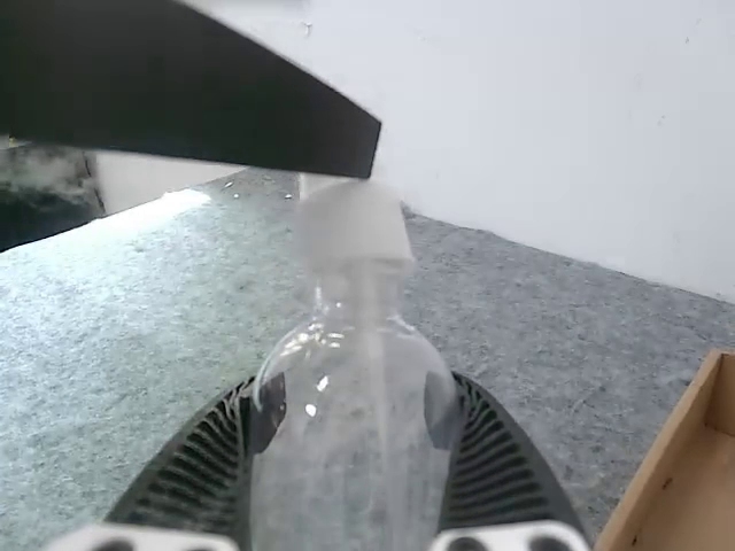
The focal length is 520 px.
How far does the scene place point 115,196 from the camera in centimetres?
110.1

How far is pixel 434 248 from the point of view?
0.48 meters

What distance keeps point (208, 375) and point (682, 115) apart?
38.6cm

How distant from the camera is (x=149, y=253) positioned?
50.1 cm

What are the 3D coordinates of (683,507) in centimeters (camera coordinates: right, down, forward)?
(15.3, 11.6, 25.9)

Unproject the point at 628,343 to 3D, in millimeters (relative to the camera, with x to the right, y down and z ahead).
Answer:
(173, 46, 358)

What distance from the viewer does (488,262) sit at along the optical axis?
457 mm

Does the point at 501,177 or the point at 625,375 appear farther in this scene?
the point at 501,177

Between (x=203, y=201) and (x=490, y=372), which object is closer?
(x=490, y=372)

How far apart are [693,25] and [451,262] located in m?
0.24

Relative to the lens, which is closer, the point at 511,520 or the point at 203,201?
the point at 511,520

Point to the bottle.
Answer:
[338, 333]

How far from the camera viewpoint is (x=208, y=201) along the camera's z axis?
0.61 m

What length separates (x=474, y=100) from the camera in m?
0.48

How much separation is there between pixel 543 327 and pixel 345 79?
354 mm

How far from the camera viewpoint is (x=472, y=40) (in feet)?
1.52

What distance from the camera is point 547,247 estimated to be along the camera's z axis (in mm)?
481

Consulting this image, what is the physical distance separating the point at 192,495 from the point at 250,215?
0.50m
